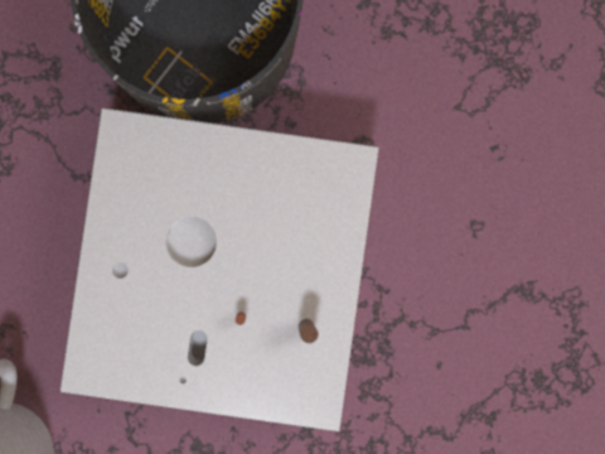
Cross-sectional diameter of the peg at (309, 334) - 0.4 in
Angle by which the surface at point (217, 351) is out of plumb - 90 deg
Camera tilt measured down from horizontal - 87 deg
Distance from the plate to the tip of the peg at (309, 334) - 1.2 in
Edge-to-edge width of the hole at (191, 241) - 1.2 in
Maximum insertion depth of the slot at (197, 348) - 0.8 in
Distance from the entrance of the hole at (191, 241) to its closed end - 0.4 in
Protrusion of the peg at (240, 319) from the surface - 0.6 in
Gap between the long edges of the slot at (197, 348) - 0.4 in
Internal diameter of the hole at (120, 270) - 0.4 in
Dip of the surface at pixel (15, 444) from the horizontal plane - 89 deg
